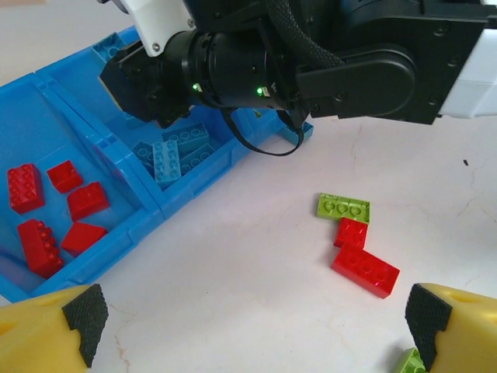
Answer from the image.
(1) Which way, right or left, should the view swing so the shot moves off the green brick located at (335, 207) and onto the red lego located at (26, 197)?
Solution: Left
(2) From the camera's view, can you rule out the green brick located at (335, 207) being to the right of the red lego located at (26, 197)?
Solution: No
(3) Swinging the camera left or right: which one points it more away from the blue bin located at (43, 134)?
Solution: Right
